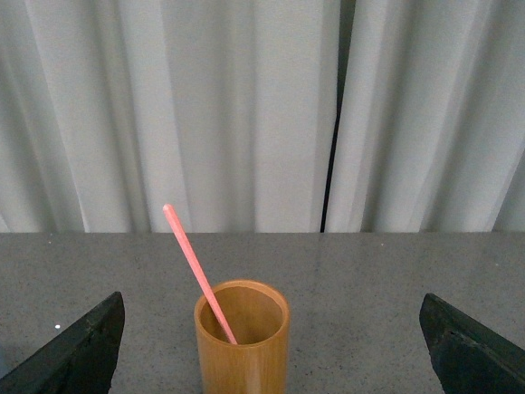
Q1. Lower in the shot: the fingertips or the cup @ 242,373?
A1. the cup @ 242,373

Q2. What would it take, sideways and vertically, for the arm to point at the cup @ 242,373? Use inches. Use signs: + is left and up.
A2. [0.1, -7.1]

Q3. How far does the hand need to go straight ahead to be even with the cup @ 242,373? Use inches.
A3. 4.5

